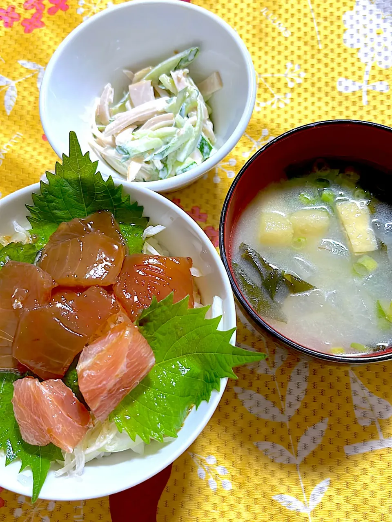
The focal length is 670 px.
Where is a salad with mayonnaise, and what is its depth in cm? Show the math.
Pixel: (156, 121)
Edges: (108, 163), (217, 72)
Size in the image = sqrt((217 - 108)^2 + (163 - 72)^2) = 142 px
Actual size: about 7.8 cm
Depth = focal length * actual size / size in the image = 670 * 7.8 / 142 = 36.8 cm
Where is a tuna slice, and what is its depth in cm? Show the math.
Pixel: (61, 329)
Edges: (20, 361), (106, 292)
Size in the image = sqrt((106 - 20)^2 + (361 - 292)^2) = 110 px
Actual size: about 4.8 cm
Depth = focal length * actual size / size in the image = 670 * 4.8 / 110 = 29.2 cm
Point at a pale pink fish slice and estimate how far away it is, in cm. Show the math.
Pixel: (113, 367)
Edges: (90, 407), (137, 328)
Size in the image = sqrt((137 - 90)^2 + (407 - 328)^2) = 92 px
Actual size: about 3.9 cm
Depth = focal length * actual size / size in the image = 670 * 3.9 / 92 = 28.4 cm
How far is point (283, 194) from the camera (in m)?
0.351
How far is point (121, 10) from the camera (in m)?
0.358
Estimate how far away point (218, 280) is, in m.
0.305
